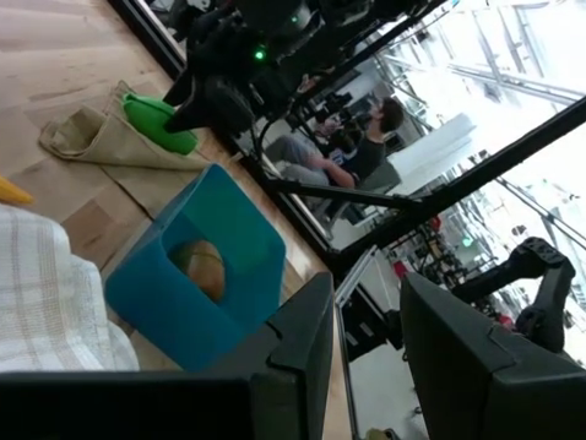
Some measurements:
From the wrist camera's view, which side of the brown round toy fruit at (196, 259) faces away from the gripper: right or left? Answer in JSON.
Answer: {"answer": "left"}
Was the camera aimed too far left to have the white cloth at (25, 322) centred? Answer in JSON.
Answer: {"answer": "no"}
